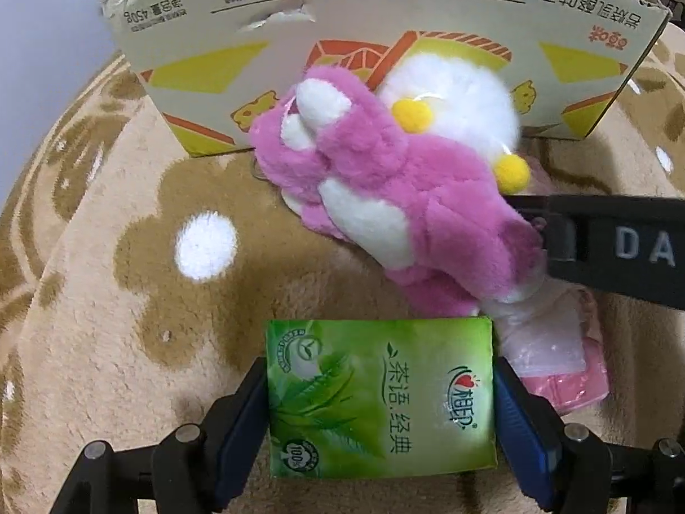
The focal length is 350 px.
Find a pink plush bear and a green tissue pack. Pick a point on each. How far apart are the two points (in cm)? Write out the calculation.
Pink plush bear: pixel (419, 200), depth ≈ 10.1 cm
Green tissue pack: pixel (365, 398), depth ≈ 9.8 cm
Offset across the image ≈ 6.1 cm
Depth offset = 10.1 − 9.8 = 0.3 cm
Straight-line distance = √(offset across the image² + depth offset²) = √(6.1² + 0.3²) = 6.1 cm
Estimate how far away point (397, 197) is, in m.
0.103
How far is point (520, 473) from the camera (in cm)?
7.4
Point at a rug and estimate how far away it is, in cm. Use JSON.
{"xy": [137, 271], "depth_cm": 14.2}
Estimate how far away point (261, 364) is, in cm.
10.4
